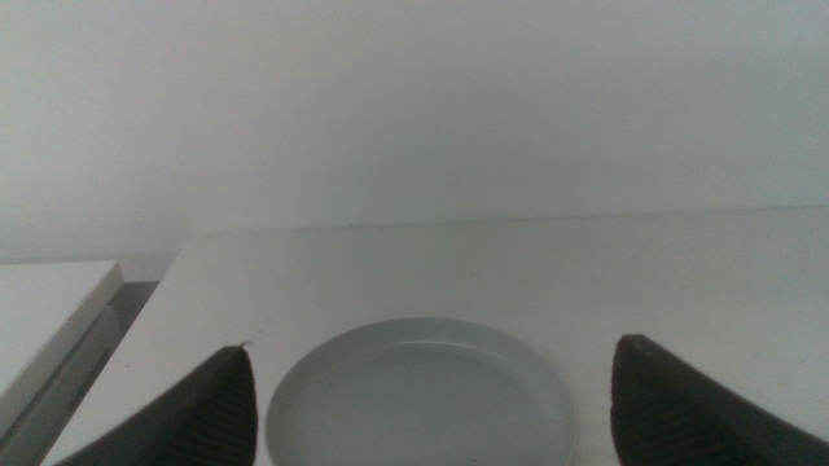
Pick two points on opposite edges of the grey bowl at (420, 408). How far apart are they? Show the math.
Real size ≈ 19.3 cm
Edge pixels: (276, 392), (567, 392)
Apparent size = 567 − 276 = 291 px
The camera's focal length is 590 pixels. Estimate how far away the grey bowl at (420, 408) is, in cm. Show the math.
Distance = focal length × real size ÷ apparent size = 590 × 19.3 ÷ 291 = 39.1 cm
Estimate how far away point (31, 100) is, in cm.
57.9
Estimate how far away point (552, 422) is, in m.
0.375
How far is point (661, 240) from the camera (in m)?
0.618
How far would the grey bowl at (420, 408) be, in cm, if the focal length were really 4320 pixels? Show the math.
Distance = focal length × real size ÷ apparent size = 4320 × 19.3 ÷ 291 = 286.5 cm
